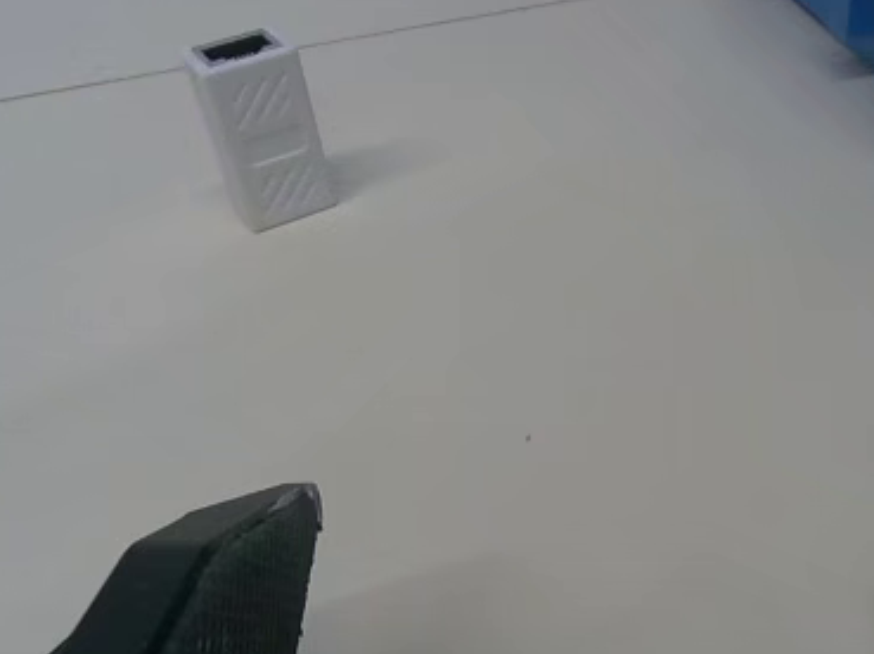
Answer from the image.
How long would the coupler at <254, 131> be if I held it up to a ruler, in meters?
0.039
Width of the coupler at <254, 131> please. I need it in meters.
0.022
